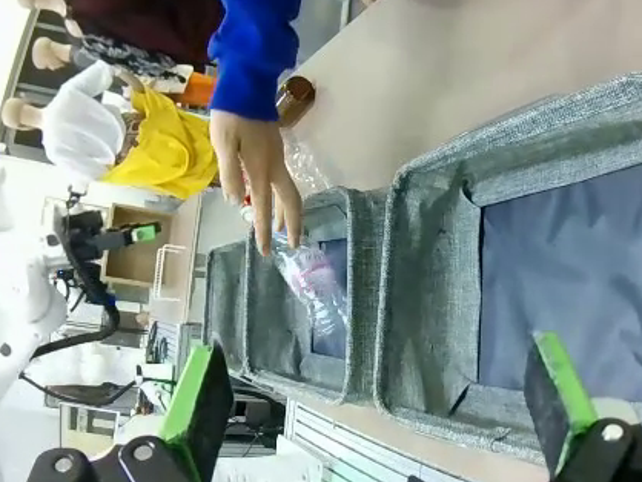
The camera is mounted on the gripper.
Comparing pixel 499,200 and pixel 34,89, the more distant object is pixel 34,89.
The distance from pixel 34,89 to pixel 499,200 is 5.488 m.
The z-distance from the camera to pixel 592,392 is 0.352 m.
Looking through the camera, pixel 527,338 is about 0.418 m away.
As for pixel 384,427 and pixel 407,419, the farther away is pixel 384,427.
